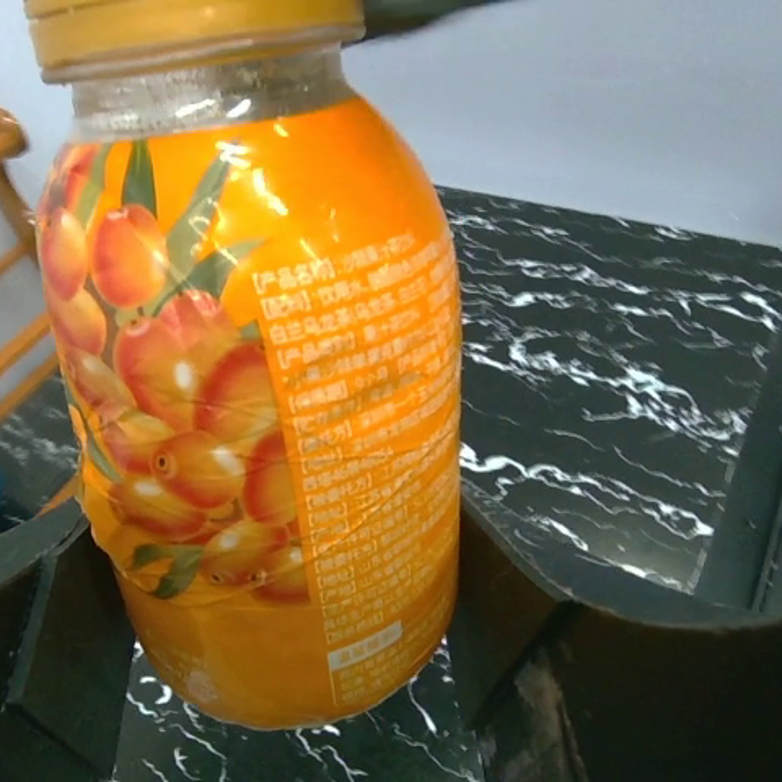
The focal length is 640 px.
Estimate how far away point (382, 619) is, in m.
0.096
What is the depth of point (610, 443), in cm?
56.3
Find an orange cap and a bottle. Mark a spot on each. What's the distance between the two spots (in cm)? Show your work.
Orange cap: pixel (72, 31), depth: about 7.0 cm
Bottle: pixel (246, 256), depth: about 7.1 cm
Difference across the image: about 3.2 cm
Depth difference = 7.1 - 7.0 = 0.1 cm
Total distance = sqrt(difference across the image^2 + depth difference^2) = sqrt(3.2^2 + 0.1^2) = 3.2 cm
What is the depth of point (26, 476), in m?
0.669
